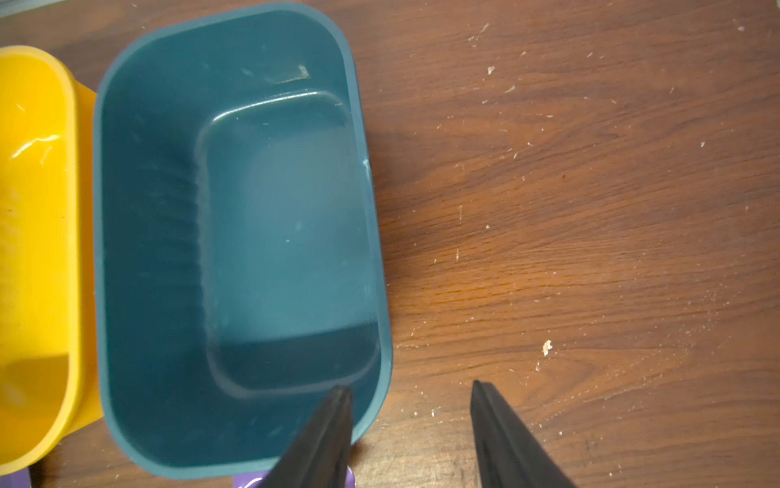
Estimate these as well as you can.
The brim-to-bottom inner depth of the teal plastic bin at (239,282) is 6.6 centimeters.
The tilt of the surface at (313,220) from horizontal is 1 degree.
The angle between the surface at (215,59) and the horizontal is 79 degrees.
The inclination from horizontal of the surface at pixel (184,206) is 74 degrees.
